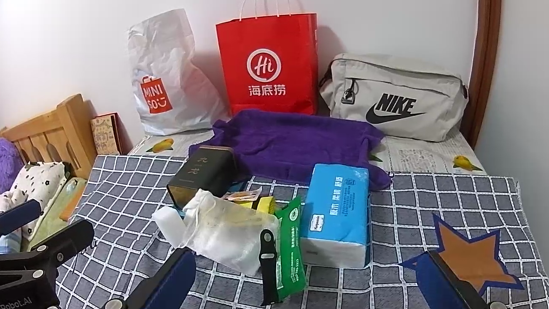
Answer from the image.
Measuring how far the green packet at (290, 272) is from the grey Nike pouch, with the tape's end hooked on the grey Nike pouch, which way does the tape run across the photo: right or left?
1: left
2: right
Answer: 1
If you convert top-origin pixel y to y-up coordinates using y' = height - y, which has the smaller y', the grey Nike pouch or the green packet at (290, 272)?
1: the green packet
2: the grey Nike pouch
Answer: 1
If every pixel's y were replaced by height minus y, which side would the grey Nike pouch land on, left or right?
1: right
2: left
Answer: 1
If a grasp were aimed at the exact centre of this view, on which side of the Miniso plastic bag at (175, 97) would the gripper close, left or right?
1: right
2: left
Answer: 1
